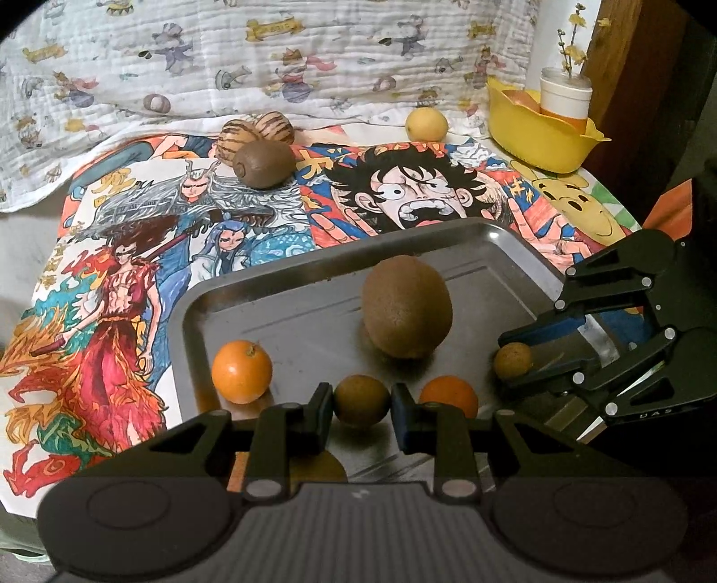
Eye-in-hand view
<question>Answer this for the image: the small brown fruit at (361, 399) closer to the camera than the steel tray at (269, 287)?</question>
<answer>yes</answer>
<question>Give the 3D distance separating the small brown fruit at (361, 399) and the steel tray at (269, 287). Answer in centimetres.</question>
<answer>around 11.5 centimetres</answer>
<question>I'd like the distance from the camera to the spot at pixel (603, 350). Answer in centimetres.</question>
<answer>around 21.7 centimetres</answer>
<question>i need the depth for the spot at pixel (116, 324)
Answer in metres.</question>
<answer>around 0.185 metres</answer>
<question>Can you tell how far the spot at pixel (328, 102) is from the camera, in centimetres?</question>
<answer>around 39.0 centimetres</answer>
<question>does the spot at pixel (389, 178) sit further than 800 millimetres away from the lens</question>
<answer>no</answer>
